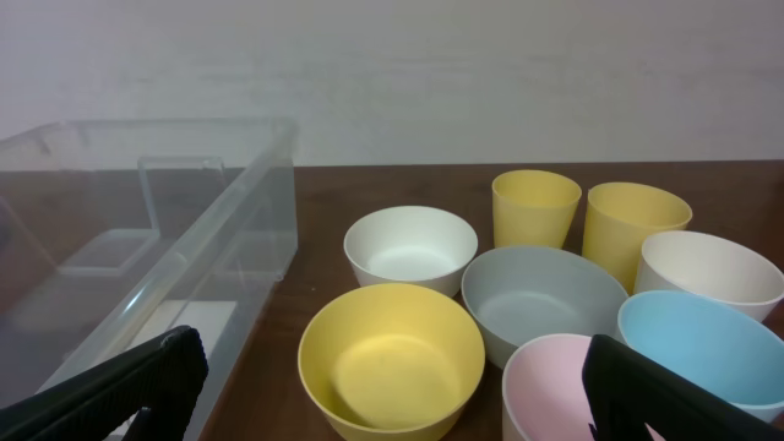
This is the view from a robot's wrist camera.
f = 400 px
Operator: Is the container at pixel <148, 216> right of the gripper or left of it? Reply in plain English.
Robot: Confirmed: left.
Operator: Is the light blue cup at pixel <684, 330> right of the gripper or left of it? Reply in plain English.
Robot: Confirmed: right.
Operator: Is the white cup at pixel <692, 262> right of the gripper or left of it? Reply in plain English.
Robot: Confirmed: right.
